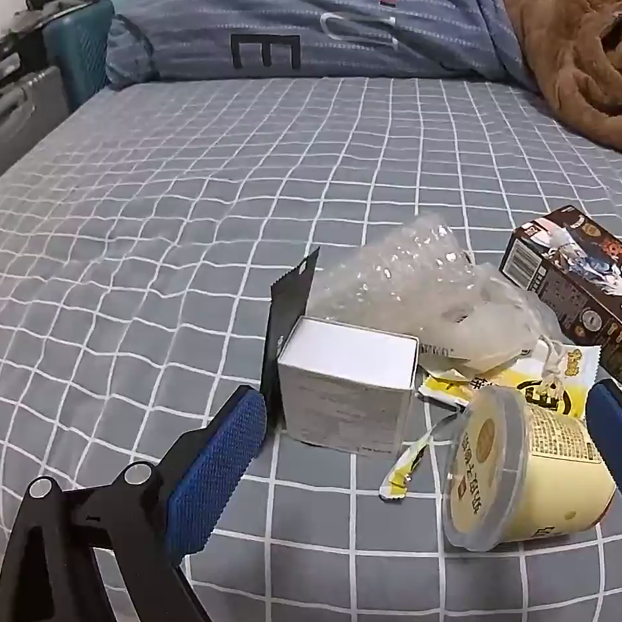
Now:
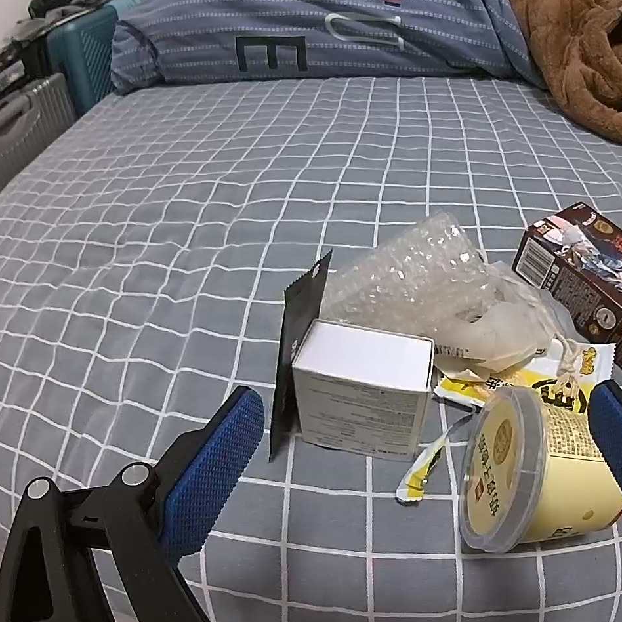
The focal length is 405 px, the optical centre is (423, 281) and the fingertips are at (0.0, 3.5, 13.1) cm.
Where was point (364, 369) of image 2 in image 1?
[349, 366]
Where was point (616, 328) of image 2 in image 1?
[602, 330]
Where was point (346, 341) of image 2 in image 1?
[332, 338]
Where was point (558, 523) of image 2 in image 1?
[539, 523]
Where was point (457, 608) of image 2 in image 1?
[440, 607]
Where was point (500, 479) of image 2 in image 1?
[482, 478]
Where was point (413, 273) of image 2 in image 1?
[400, 272]
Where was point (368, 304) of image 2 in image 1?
[355, 302]
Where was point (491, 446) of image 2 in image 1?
[474, 445]
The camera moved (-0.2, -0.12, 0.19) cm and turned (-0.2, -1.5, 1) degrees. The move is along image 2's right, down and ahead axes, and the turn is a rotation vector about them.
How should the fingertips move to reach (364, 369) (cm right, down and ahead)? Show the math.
Same point in image 1: (349, 366)
Lens distortion: small
Corrected for the turn = (349, 366) rotated by (0.2, 1.5, -1) degrees = (361, 365)
Parallax in y = 365 − 369 = -4 px, too small to triangulate
Depth ≈ 20.0 cm
Right of the camera ≈ -3.0 cm
Down from the camera ≈ 4.5 cm
From the fingertips = (right, down, depth) − fingertips = (-3.0, 4.5, 20.0) − (0.0, 3.5, 13.1) = (-3.0, 1.0, 6.9) cm
Would the fingertips close on that exact spot? no
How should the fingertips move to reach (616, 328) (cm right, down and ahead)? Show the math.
Same point in image 1: (602, 330)
Lens distortion: too large to triangulate
Depth ≈ 27.5 cm
Right of the camera ≈ 14.3 cm
Down from the camera ≈ 3.5 cm
From the fingertips = (right, down, depth) − fingertips = (14.3, 3.5, 27.5) − (0.0, 3.5, 13.1) = (14.3, 0.0, 14.4) cm
Would the fingertips close on that exact spot? no
